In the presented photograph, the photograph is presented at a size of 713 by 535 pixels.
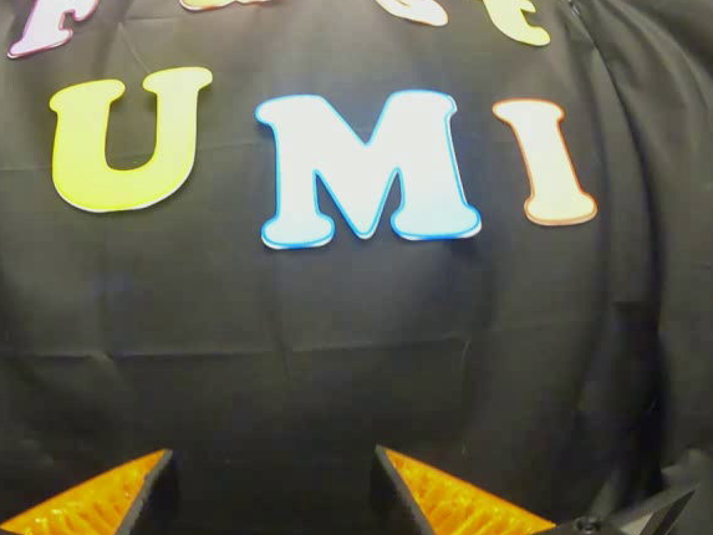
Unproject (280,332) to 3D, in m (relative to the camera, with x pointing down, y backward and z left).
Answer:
(0.116, -0.617, 0.117)

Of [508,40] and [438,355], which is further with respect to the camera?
[508,40]

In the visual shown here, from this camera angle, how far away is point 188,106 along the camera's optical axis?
634 mm

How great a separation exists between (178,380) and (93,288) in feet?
0.76

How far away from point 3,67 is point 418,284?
1018 mm

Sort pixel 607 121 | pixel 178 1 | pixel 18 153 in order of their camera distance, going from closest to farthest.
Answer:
pixel 18 153
pixel 178 1
pixel 607 121

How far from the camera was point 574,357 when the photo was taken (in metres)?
0.69

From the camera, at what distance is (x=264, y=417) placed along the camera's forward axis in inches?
23.77

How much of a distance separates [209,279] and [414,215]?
0.35 metres

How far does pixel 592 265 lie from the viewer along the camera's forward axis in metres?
0.71

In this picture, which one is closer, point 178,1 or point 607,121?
point 178,1

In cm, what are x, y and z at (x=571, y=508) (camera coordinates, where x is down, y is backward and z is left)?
(62.6, -70.7, -55.5)

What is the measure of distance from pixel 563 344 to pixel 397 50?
0.71m

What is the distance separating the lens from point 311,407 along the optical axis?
61.5 cm

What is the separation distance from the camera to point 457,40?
2.400 ft

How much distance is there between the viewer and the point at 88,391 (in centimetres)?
55.4

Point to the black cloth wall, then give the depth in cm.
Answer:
(273, 356), 61.3 cm

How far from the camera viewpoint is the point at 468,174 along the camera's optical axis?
681 mm
